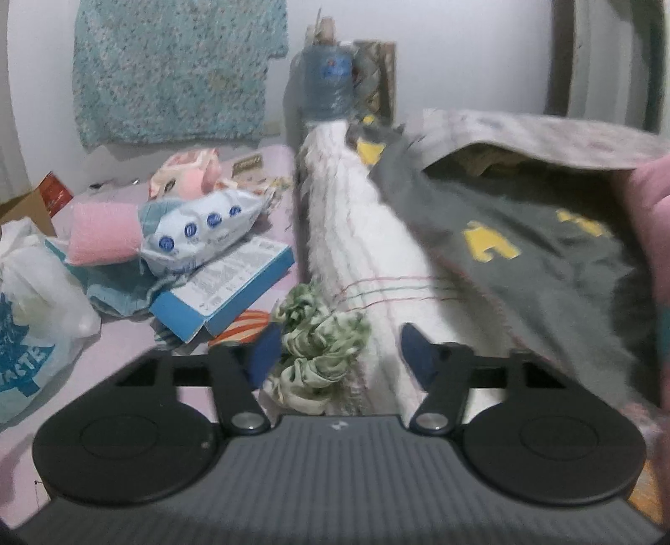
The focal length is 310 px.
- range to the spot at pixel (x=280, y=116): 1.58m.
- pixel of the white fringed towel: (x=369, y=235)
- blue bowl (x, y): No blue bowl in view.
